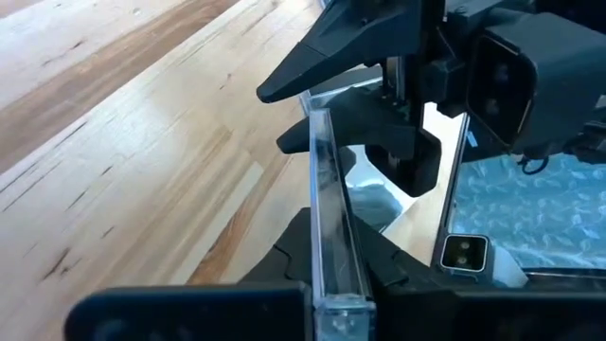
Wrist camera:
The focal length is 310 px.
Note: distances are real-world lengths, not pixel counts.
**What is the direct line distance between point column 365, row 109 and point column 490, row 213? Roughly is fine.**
108 in

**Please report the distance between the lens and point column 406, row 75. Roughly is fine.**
6 in

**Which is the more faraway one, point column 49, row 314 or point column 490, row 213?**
point column 490, row 213

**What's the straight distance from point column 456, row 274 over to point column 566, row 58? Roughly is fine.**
10 in

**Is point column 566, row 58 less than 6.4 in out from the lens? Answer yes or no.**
yes

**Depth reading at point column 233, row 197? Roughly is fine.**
7 in

